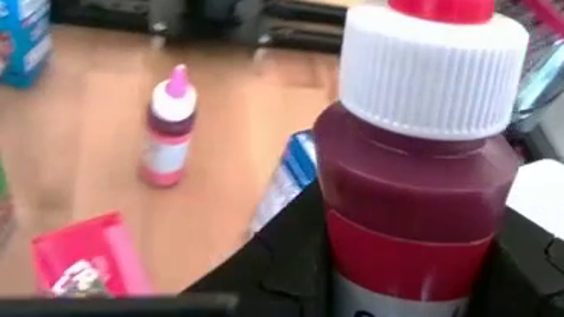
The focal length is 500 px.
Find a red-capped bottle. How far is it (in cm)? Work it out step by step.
Position in the image: (416, 159)
Edges: (328, 109), (509, 122)
Apparent span = sqrt((509 - 328)**2 + (122 - 109)**2) = 181 px
Real span ~ 2.7 cm
Distance = focal length * real span / apparent span = 500 * 2.7 / 181 = 7.5 cm
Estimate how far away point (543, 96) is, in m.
0.500
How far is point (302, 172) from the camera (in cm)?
31.7
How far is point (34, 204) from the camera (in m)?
0.355
